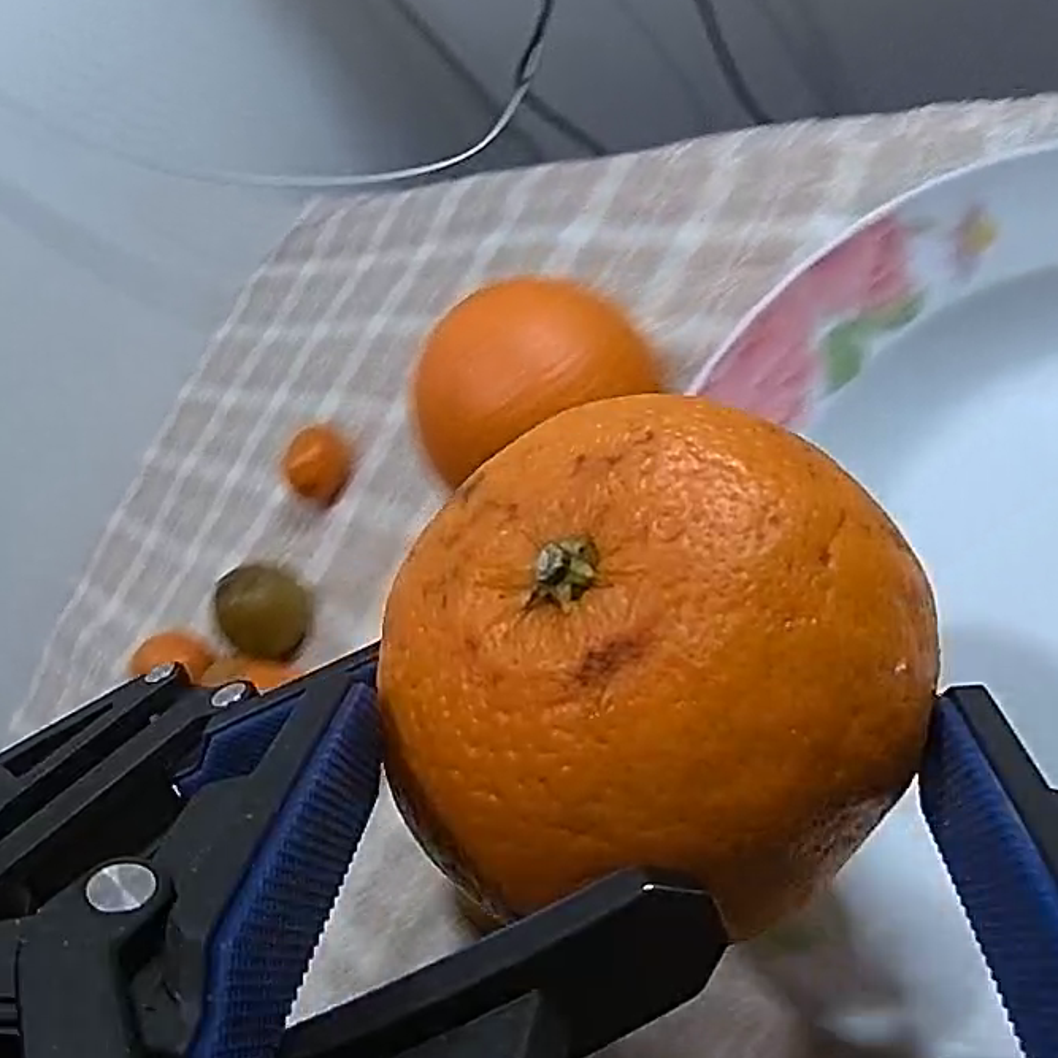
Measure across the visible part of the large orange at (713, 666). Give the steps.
True span ≈ 6.7 cm
Edges: (382, 636), (935, 687)
Span in the image = sqrt((935 - 382)^2 + (687 - 636)^2) = 555 px
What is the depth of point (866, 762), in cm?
10.3
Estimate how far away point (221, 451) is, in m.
0.421
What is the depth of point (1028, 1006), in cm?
7.4
